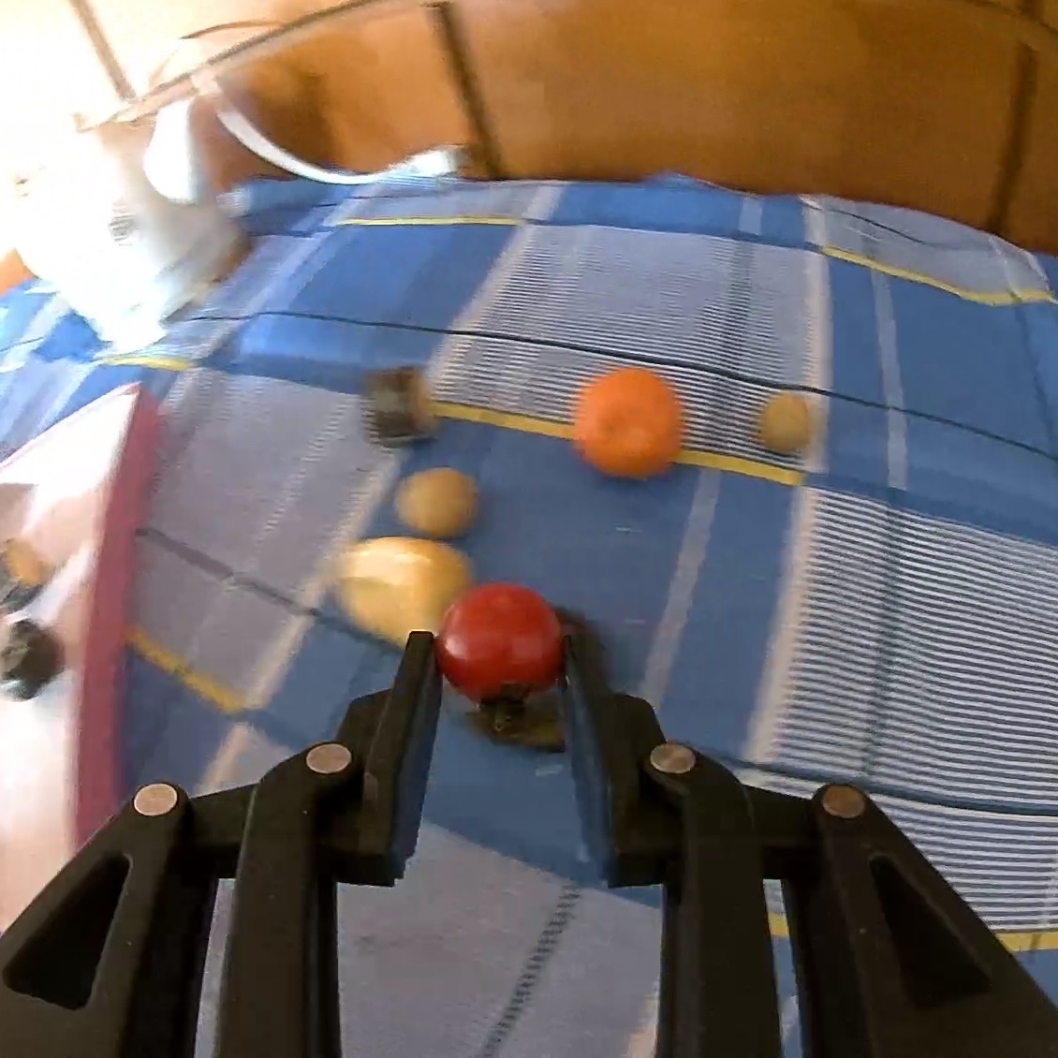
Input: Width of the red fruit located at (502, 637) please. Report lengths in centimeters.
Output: 2.4 cm.
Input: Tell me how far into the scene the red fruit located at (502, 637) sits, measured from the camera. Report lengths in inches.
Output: 4.2 in.
